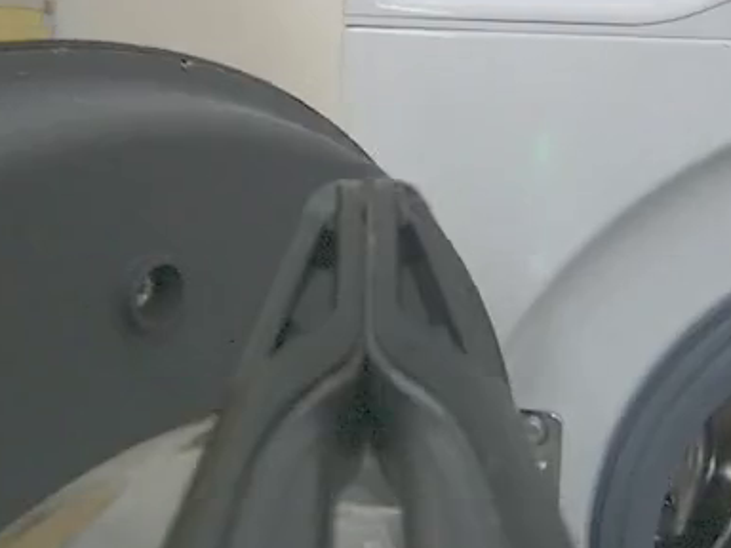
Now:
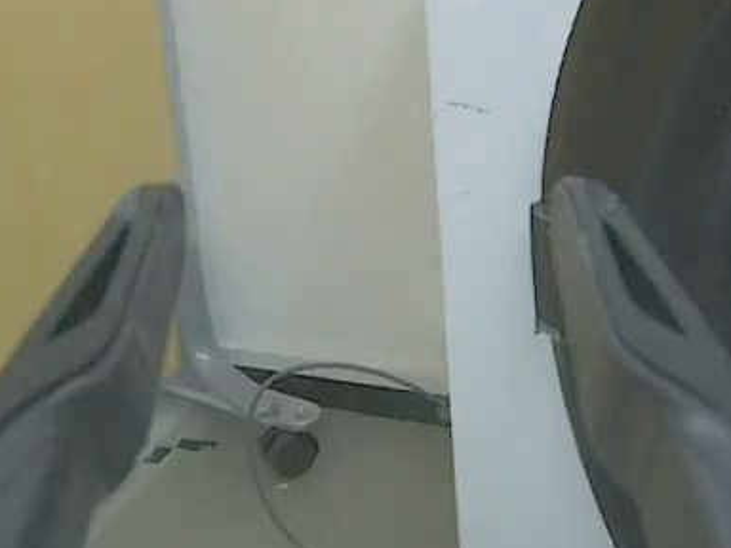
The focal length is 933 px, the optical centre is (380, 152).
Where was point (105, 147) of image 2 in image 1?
out of view
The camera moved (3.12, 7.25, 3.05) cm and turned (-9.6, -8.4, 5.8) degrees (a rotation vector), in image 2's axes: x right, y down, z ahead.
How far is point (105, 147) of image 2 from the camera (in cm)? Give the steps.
Same point in image 1: out of view, so can't triangulate
Depth ≈ 102.2 cm
